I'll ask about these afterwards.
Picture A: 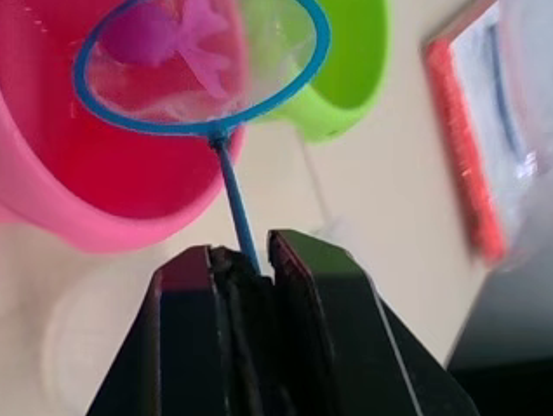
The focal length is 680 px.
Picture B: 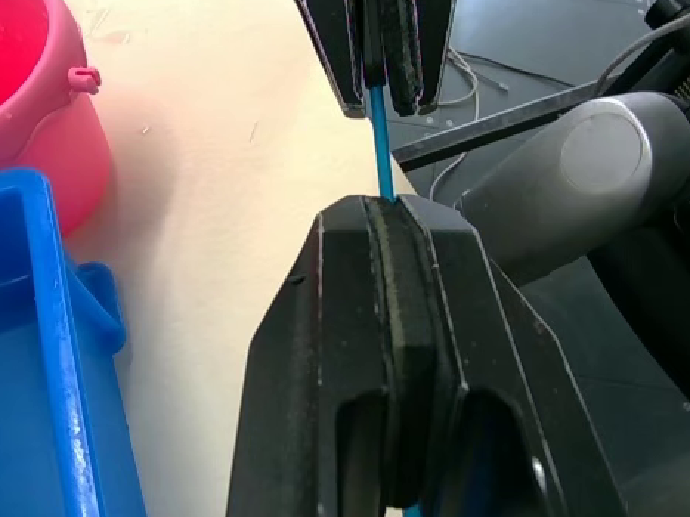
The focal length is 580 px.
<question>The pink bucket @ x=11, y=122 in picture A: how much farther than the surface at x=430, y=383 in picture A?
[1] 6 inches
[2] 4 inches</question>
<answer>2</answer>
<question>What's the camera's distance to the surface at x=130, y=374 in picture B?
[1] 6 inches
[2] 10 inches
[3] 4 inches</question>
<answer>2</answer>
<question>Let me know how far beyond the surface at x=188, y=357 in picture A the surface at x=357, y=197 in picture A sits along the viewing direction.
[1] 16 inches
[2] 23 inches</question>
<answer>1</answer>
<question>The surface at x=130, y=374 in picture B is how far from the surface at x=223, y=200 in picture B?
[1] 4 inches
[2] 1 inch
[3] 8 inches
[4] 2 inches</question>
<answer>1</answer>
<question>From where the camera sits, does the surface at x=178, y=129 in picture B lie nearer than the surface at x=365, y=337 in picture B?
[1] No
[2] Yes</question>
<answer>1</answer>
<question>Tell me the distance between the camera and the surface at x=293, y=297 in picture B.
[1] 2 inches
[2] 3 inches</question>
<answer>2</answer>
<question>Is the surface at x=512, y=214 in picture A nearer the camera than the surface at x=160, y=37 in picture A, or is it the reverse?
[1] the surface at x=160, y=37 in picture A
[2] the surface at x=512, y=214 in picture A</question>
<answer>1</answer>
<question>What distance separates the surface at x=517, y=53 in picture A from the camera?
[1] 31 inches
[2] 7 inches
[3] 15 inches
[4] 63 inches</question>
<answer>1</answer>
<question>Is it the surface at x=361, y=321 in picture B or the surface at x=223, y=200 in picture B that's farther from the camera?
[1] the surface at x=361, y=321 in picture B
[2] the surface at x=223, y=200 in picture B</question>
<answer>2</answer>
